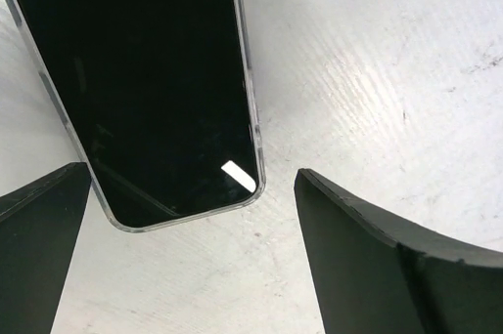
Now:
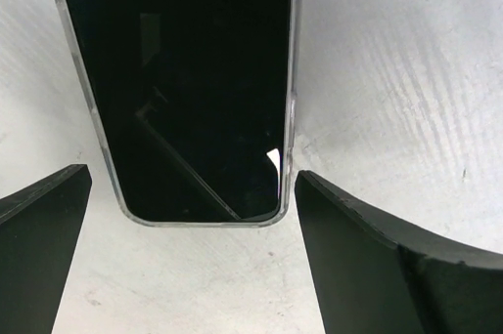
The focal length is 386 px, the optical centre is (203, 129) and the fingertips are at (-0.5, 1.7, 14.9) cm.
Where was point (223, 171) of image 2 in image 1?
[200, 159]
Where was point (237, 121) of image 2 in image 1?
[205, 108]
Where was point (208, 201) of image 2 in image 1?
[192, 193]
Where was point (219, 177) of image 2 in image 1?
[198, 166]
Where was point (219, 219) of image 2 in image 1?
[203, 209]
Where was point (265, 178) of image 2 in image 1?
[240, 157]
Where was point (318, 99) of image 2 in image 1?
[271, 74]
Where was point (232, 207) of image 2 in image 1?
[214, 194]
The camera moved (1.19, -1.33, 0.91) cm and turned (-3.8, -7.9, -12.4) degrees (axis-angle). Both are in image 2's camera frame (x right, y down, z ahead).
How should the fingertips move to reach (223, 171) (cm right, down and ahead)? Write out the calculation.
In image 1: (200, 159)
Lens distortion: small
Without the rotation = (200, 159) rotated by (3.8, 7.9, 12.4) degrees = (249, 138)
Disparity in y = 138 - 171 = -33 px
Pixels from centre = 138 - 129 = 9 px
Depth = (focal length · move down - pixels from centre · move ahead) / disparity = (386 · (-1.33) - 9 · 0.91) / (-33) = (-513.38 - 8.19) / (-33) = -521.57 / (-33) = 15.8 cm
Right of the camera = (x - centre x) · depth / focal length = (223 - 203) · 15.8 / 386 = 0.8 cm
Down from the camera = (y - centre y) · depth / focal length = (171 - 129) · 15.8 / 386 = 1.7 cm
From the fingertips = (right, down, depth) - fingertips = (0.8, 1.7, 15.8) - (-0.5, 1.7, 14.9) = (1.3, 0.0, 0.9) cm
Is that point where the fingertips would close? maybe
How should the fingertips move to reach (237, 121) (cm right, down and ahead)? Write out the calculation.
In image 1: (205, 108)
Lens distortion: small
Without the rotation = (205, 108) rotated by (3.8, 7.9, 12.4) degrees = (266, 89)
Disparity in y = 89 - 121 = -32 px
Pixels from centre = 89 - 129 = -40 px
Depth = (focal length · move down - pixels from centre · move ahead) / disparity = (386 · (-1.33) - (-40) · 0.91) / (-32) = (-513.38 - (-36.4)) / (-32) = -476.98 / (-32) = 14.9 cm
Right of the camera = (x - centre x) · depth / focal length = (237 - 203) · 14.9 / 386 = 1.3 cm
Down from the camera = (y - centre y) · depth / focal length = (121 - 129) · 14.9 / 386 = -0.3 cm
From the fingertips = (right, down, depth) - fingertips = (1.3, -0.3, 14.9) - (-0.5, 1.7, 14.9) = (1.8, -2.0, 0.0) cm
Is that point where the fingertips would close? no
